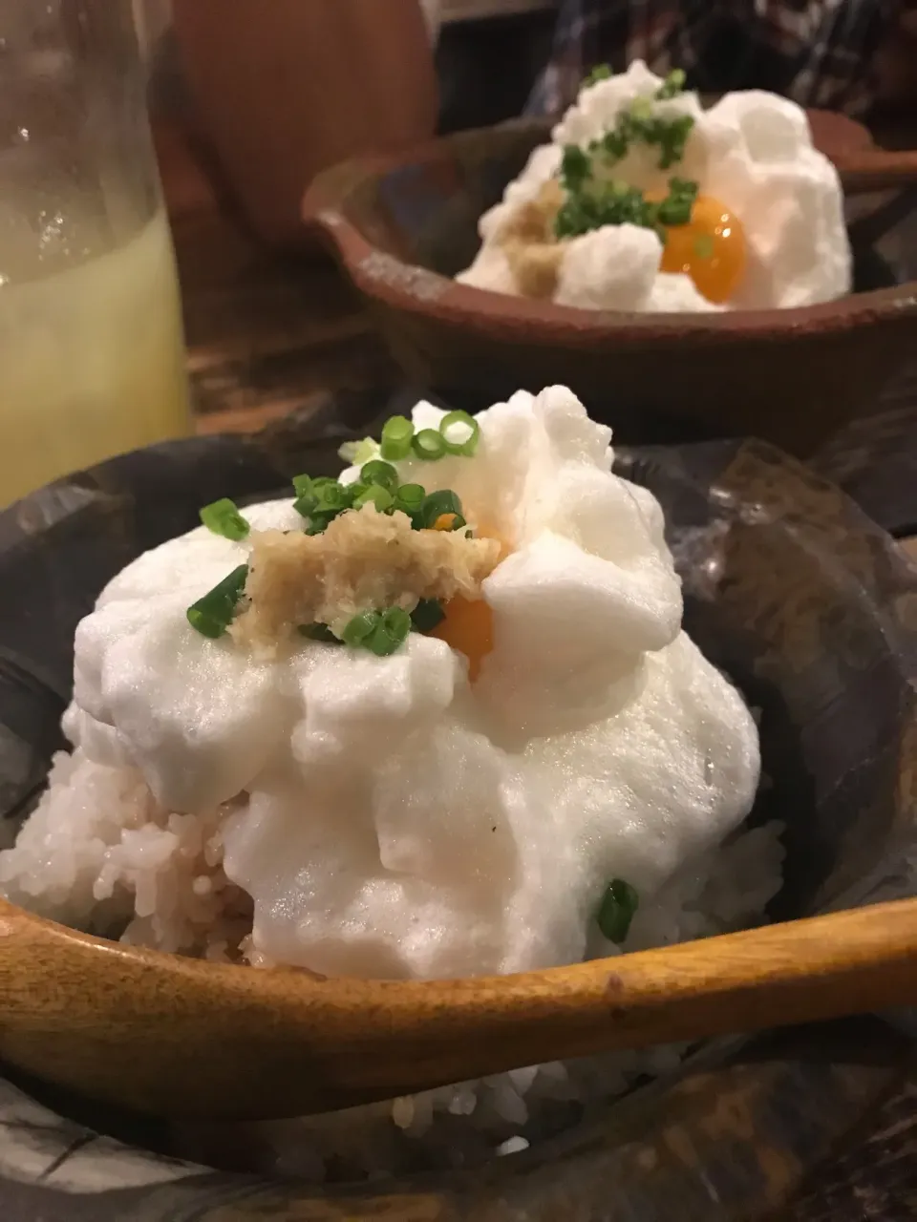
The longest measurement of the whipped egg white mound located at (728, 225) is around 78 mm.
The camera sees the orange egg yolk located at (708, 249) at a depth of 363 mm.
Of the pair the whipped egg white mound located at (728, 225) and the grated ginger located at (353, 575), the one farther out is the whipped egg white mound.
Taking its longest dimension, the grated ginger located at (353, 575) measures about 35 mm.
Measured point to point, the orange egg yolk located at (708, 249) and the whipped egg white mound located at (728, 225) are 12 mm apart.
